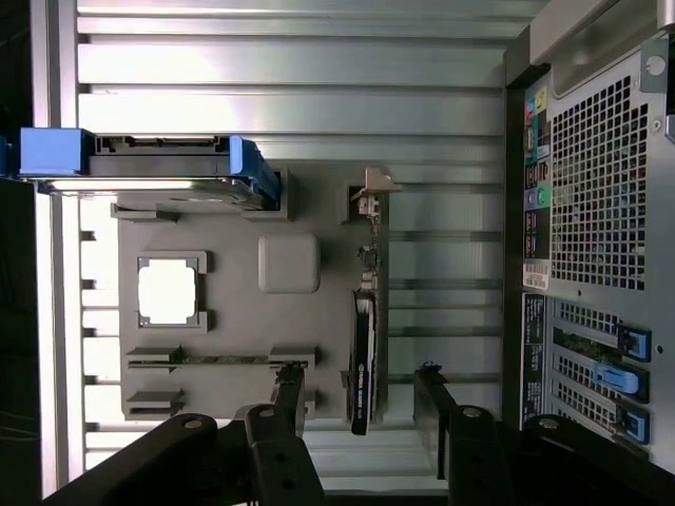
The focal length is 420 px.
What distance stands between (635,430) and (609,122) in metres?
0.164

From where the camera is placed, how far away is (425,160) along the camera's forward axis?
13.38 inches

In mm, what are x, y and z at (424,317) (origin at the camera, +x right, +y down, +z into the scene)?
(73, 49, 345)

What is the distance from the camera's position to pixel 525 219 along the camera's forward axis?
324mm

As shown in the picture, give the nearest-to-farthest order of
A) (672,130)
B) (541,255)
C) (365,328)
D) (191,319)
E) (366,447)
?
(672,130), (365,328), (541,255), (191,319), (366,447)

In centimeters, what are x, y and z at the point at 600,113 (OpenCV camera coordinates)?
(15.1, -8.3, 23.4)

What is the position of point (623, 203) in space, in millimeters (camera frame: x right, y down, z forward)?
(153, -29, 219)

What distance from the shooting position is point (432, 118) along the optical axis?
0.339 metres

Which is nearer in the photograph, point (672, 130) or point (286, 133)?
point (672, 130)

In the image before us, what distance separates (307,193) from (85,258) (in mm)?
191

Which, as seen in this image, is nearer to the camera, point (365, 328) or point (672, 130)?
point (672, 130)

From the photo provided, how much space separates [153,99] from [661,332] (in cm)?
37.3

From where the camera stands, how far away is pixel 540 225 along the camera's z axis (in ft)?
0.989

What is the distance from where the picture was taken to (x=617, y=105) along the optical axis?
0.222 m

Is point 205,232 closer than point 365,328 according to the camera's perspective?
No

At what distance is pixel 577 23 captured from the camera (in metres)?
0.234

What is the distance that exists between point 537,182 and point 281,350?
0.233m

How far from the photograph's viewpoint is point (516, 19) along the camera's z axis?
0.335 m

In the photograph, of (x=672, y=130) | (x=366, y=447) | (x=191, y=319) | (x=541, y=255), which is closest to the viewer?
(x=672, y=130)

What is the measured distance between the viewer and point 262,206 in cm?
27.9

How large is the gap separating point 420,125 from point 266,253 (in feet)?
0.673

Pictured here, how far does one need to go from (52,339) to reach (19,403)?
3.754 feet

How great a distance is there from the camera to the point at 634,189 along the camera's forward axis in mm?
213
